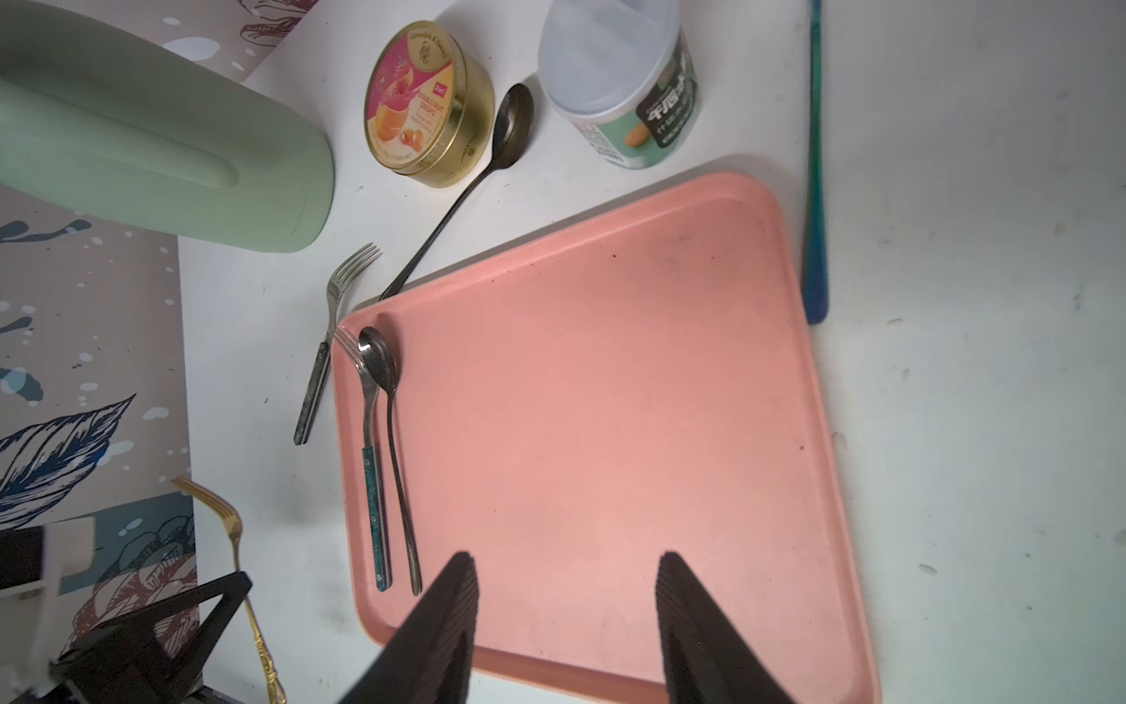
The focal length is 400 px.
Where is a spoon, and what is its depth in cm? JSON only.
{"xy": [518, 106], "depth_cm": 26.0}
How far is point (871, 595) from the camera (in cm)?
18.6
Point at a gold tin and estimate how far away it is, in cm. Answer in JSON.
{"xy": [428, 106], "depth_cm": 27.7}
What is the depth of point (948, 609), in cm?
17.3
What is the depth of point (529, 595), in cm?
27.5
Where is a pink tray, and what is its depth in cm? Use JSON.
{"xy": [611, 431], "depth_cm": 24.8}
